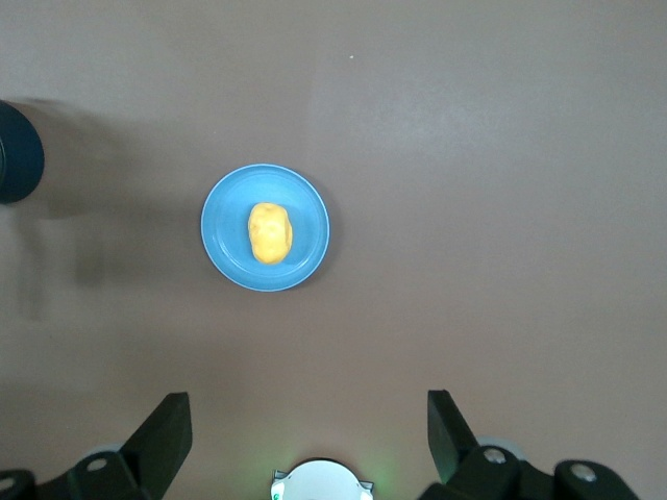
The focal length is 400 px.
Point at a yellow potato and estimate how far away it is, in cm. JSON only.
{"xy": [269, 228], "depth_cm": 58.4}
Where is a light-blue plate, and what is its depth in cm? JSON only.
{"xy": [253, 184], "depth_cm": 62.0}
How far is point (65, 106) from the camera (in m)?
0.61
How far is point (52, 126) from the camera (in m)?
0.61
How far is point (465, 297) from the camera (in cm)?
65.1
